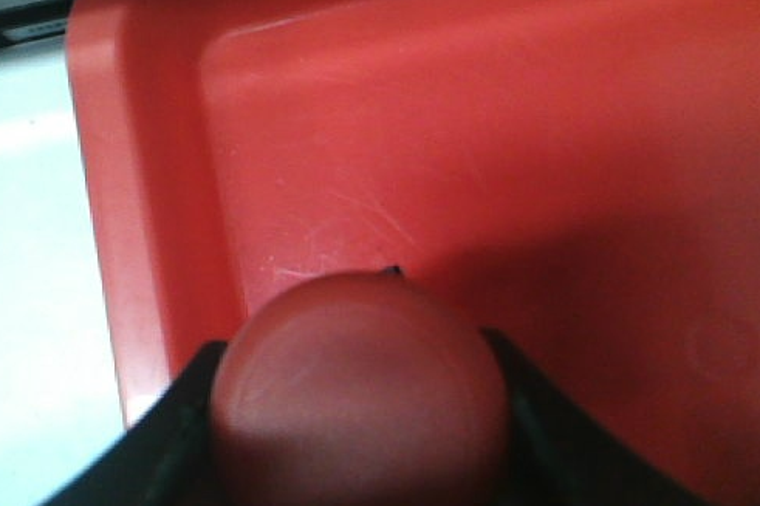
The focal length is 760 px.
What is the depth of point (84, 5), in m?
0.179
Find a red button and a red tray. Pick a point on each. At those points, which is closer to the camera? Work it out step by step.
Red button: at (358, 415), depth ≈ 8.5 cm
Red tray: at (599, 146), depth ≈ 19.4 cm
Compare the depths: 8.5 < 19.4
Closer: red button
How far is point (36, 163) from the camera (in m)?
0.204
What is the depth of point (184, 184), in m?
0.186
